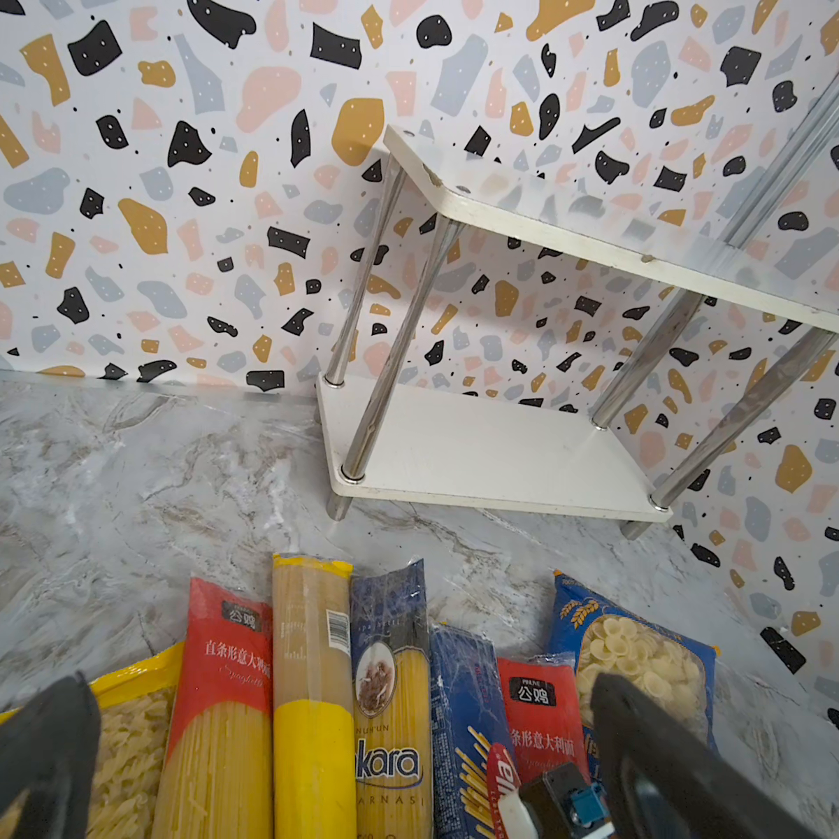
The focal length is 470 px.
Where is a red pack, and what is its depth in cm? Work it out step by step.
Location: (228, 639)
Edges: (181, 667), (271, 679)
Size in pixels = √((271 − 181)² + (679 − 667)²) = 91 px
True size ≈ 7.1 cm
Depth = focal length × true size / size in pixels = 470 × 7.1 / 91 = 36.7 cm
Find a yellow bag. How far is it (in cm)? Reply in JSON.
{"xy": [135, 691], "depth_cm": 34.3}
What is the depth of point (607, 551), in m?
0.666
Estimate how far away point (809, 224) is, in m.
0.668
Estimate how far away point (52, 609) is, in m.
0.393
